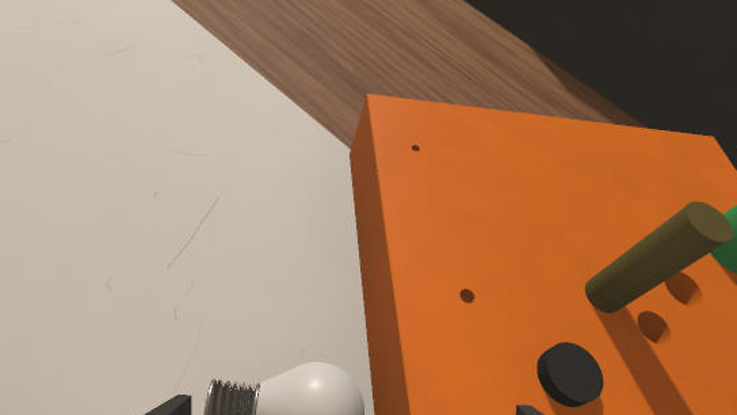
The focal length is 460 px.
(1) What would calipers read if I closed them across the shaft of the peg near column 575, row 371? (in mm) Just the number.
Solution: 22
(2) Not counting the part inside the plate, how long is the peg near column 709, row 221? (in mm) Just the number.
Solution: 54
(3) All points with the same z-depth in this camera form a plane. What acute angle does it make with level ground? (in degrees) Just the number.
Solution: 40
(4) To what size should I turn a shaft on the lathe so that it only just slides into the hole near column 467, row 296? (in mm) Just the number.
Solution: 6
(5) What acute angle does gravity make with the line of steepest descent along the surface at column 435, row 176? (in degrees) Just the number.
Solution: 90
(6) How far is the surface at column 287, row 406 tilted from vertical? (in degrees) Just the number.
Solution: 58
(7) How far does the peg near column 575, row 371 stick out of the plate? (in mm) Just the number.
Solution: 7
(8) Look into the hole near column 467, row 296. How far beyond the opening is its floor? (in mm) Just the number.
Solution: 5
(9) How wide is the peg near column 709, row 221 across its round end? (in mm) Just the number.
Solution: 16
